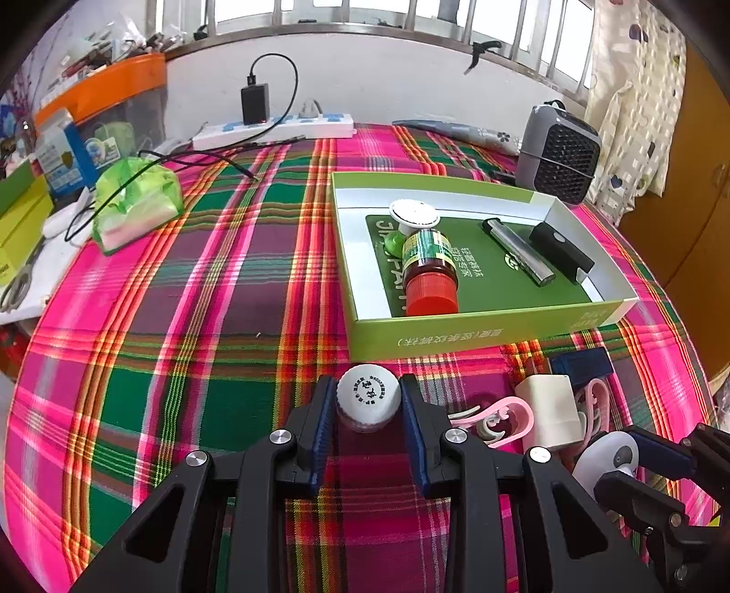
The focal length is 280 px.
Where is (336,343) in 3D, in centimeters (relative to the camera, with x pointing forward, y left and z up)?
(14.5, 1.4, -1.7)

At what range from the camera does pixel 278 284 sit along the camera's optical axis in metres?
0.17

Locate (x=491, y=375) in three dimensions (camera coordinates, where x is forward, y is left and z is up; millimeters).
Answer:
(141, -70, -36)

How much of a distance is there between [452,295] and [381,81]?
1.889ft

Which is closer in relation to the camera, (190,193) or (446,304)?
(446,304)

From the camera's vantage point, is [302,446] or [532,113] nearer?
[302,446]

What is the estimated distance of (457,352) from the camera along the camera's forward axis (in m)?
0.15

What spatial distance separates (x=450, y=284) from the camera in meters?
0.14

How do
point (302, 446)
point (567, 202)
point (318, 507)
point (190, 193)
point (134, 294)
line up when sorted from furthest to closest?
point (567, 202), point (190, 193), point (134, 294), point (318, 507), point (302, 446)

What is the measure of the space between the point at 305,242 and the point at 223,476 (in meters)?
0.17

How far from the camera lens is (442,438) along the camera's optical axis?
0.08 metres

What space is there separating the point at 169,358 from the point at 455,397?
0.514ft

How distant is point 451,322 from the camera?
4.77 inches

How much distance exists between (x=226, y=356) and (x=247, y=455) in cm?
8.1

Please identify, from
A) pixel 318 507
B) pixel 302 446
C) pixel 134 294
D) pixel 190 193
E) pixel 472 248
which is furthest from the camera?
pixel 190 193

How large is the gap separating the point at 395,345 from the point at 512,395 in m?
0.07

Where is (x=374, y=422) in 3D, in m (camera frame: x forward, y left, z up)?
(0.105, -0.004, -0.044)

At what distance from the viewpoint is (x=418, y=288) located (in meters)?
0.14

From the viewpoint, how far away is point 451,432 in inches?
3.07

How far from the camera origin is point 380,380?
0.11 metres

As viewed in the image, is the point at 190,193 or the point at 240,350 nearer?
the point at 240,350

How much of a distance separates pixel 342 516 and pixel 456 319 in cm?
9.9

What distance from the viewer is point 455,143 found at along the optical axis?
40.8 centimetres
